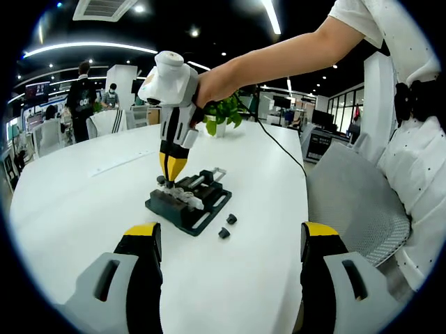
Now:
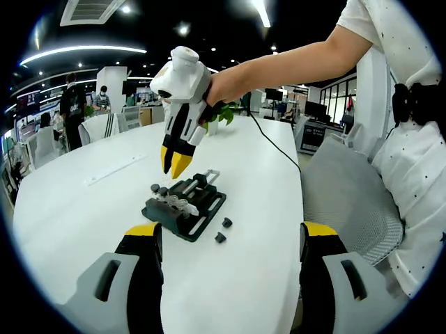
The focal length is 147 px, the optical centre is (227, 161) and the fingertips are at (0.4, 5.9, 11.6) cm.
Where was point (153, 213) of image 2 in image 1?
[157, 206]
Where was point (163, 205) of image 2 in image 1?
[168, 197]
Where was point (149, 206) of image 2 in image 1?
[153, 198]
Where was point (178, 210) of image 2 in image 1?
[182, 202]
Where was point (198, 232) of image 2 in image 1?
[202, 226]
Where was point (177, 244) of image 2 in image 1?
[179, 238]
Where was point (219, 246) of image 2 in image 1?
[222, 241]
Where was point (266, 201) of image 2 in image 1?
[271, 201]
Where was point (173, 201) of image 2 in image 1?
[178, 193]
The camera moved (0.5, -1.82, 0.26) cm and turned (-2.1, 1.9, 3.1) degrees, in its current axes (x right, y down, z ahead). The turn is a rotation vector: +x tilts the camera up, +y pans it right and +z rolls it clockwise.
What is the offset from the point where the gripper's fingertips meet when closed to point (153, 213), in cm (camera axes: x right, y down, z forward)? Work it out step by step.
Match in image 1: (157, 206)
Lens distortion: too large to triangulate
Depth by eye: about 23.7 cm
Right of the camera: about -13.8 cm
Down from the camera: about 9.9 cm
Offset = (right, down, depth) - fingertips = (-13.8, 9.9, 23.7) - (0.4, 5.9, 11.6) = (-14.2, 4.0, 12.1) cm
Between the fingers? no
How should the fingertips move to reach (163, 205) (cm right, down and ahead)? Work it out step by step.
Match in image 1: (168, 197)
Lens distortion: too large to triangulate
Depth by eye: about 23.8 cm
Right of the camera: about -11.6 cm
Down from the camera: about 8.0 cm
Offset = (right, down, depth) - fingertips = (-11.6, 8.0, 23.8) - (0.4, 5.9, 11.6) = (-12.0, 2.1, 12.2) cm
Between the fingers? no
